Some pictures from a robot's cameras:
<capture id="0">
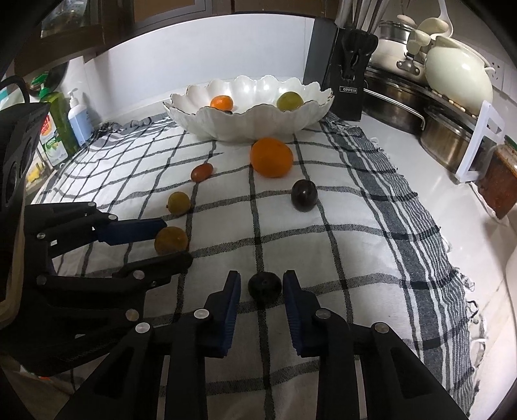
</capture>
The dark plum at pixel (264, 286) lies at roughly 12 cm from the camera.
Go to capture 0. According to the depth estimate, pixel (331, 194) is 19 cm from the camera.
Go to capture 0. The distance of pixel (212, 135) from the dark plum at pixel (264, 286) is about 21 cm.
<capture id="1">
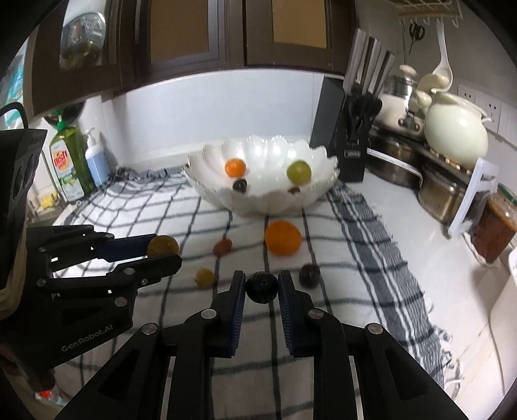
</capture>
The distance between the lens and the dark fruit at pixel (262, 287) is 12 cm.
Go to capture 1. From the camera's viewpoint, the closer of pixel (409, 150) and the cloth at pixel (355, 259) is the cloth at pixel (355, 259).
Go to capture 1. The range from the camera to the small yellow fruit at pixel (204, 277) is 21 cm.
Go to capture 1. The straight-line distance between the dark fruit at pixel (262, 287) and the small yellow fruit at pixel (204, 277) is 11 cm.
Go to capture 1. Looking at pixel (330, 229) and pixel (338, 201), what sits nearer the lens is pixel (330, 229).
